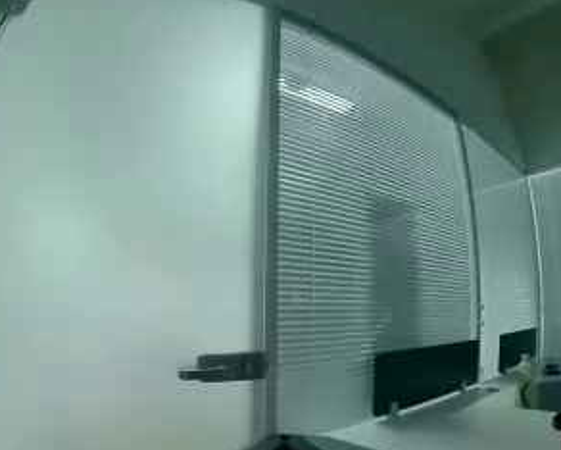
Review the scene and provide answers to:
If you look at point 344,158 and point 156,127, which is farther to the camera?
point 344,158

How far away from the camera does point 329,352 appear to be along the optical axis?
33.34 inches

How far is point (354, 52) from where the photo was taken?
1247mm

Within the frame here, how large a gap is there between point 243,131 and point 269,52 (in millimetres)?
376

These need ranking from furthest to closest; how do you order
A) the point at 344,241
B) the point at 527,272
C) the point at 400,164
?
the point at 527,272
the point at 400,164
the point at 344,241

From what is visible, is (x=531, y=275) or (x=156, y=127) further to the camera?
(x=531, y=275)

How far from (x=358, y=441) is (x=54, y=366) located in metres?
0.842

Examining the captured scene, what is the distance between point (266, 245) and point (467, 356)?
3.711 feet

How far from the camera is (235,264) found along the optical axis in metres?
0.780

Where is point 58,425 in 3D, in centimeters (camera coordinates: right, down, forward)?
(-53.3, 43.7, 47.0)

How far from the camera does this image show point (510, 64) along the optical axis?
6.840 feet

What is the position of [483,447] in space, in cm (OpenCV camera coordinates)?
(57.7, 58.5, 54.4)

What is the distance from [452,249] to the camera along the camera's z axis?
1299 mm

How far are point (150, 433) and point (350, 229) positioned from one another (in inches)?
34.67

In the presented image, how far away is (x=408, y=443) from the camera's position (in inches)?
24.89

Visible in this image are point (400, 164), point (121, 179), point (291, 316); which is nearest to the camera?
point (121, 179)

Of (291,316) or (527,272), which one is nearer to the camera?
(291,316)

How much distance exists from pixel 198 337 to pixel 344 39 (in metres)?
1.364

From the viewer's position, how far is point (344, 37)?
4.124 feet

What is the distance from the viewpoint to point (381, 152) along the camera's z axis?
3.897 feet

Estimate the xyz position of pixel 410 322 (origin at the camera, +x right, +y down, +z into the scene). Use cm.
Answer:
(52.6, 37.3, 105.0)

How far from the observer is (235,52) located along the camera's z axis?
0.959 m

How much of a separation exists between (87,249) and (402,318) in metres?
1.074
